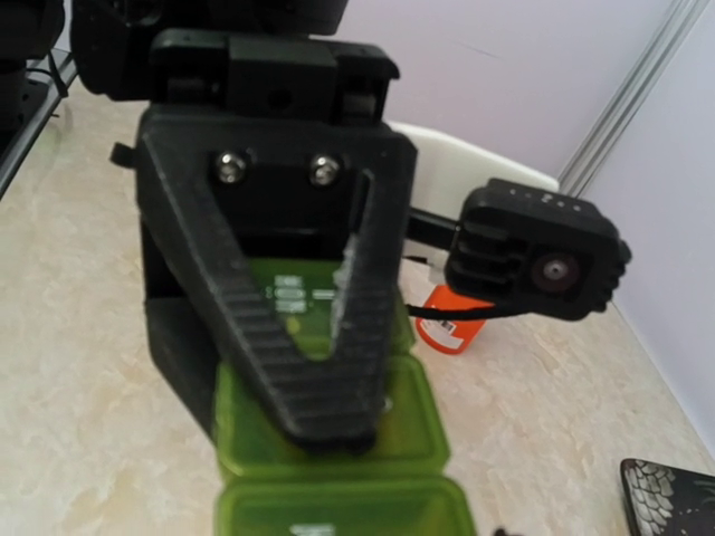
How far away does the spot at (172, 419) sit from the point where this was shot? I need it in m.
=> about 0.328 m
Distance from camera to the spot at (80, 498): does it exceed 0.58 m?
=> no
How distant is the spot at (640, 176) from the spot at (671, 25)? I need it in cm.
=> about 23.0 cm
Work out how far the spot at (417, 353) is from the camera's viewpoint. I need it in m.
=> about 0.472 m
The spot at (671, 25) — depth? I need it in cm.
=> about 72.5 cm
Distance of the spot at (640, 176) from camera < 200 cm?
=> yes
